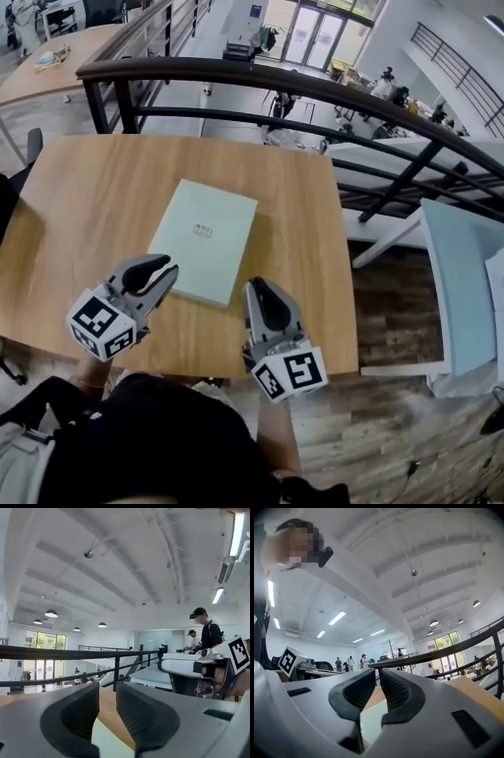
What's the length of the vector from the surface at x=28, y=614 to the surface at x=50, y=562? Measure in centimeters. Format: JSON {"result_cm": 475}
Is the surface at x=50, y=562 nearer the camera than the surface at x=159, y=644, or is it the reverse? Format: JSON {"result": "surface at x=50, y=562"}
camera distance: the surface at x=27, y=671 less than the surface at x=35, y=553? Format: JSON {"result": false}
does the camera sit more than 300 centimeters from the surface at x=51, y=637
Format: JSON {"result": true}
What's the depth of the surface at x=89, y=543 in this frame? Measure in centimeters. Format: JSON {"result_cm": 215}
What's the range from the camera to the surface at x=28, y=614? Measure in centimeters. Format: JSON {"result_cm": 492}
